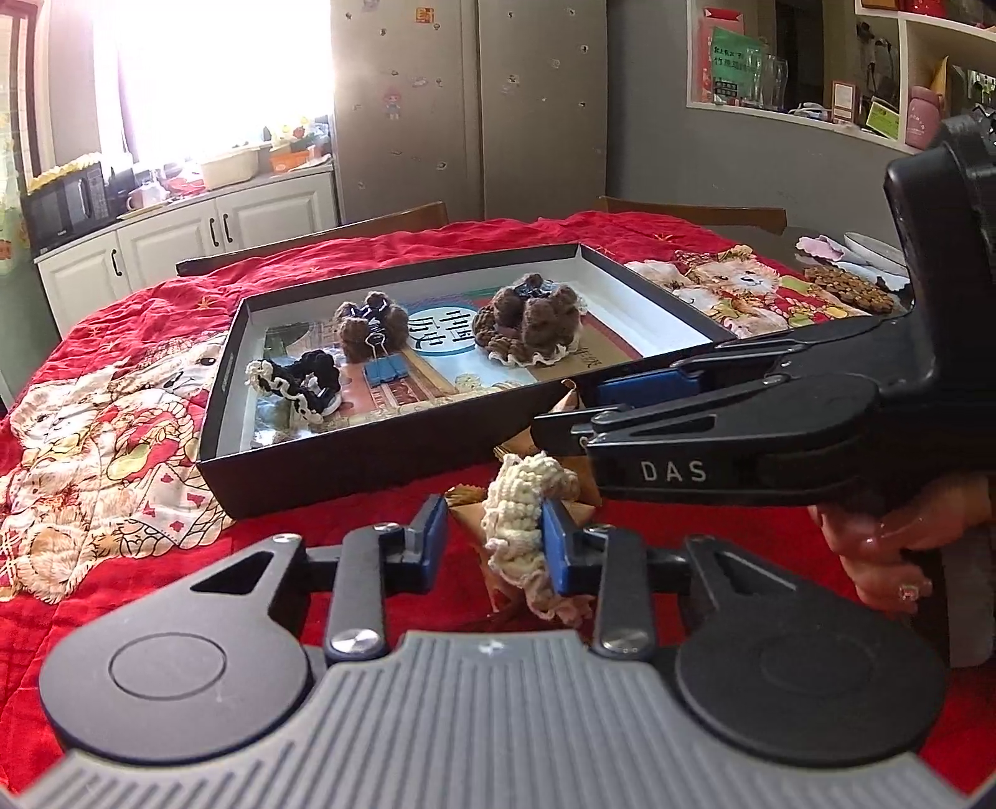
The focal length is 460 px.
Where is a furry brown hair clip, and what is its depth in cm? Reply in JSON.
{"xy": [530, 321], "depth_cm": 29.4}
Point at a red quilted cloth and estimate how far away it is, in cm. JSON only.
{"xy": [185, 307], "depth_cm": 43.8}
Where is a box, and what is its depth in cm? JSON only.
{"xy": [261, 465], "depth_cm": 19.4}
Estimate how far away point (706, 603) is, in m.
0.070
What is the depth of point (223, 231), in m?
1.455
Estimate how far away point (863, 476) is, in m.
0.086
